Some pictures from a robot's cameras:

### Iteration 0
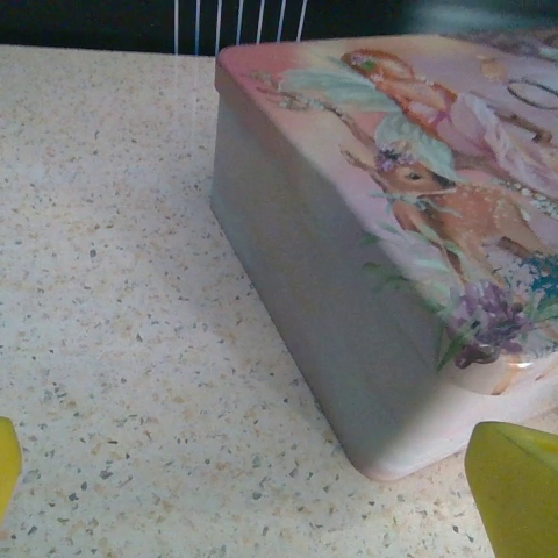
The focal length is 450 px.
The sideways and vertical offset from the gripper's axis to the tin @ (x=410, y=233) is 47 mm to the right and 27 mm up.
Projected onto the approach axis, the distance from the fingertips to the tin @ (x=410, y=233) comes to 52 mm.

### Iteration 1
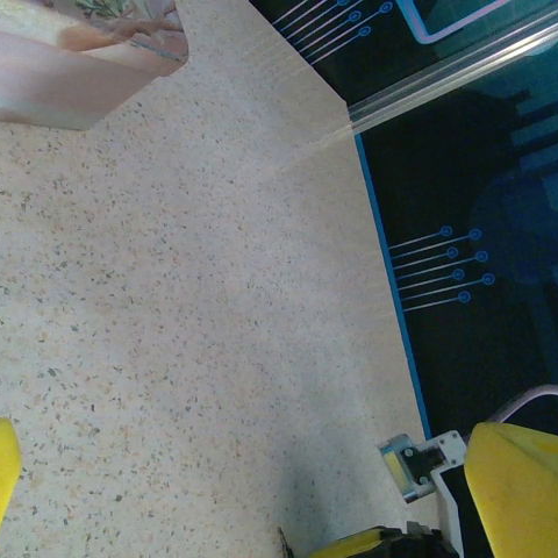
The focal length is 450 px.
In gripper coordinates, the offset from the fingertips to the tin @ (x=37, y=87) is 98 mm to the left, 57 mm up and 162 mm forward.

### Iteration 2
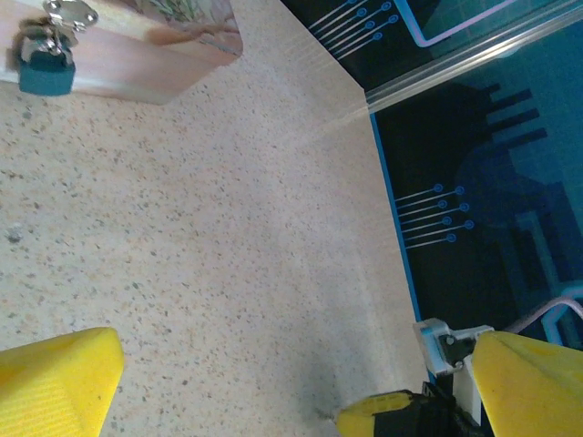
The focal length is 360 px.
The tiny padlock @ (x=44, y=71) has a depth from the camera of 179 mm.
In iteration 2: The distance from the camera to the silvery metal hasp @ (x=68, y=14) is 152 mm.
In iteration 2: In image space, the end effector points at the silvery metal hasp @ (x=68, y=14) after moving up.
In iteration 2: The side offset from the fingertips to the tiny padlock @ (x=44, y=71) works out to 130 mm to the left.
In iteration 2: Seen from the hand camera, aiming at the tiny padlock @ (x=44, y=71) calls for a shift up.
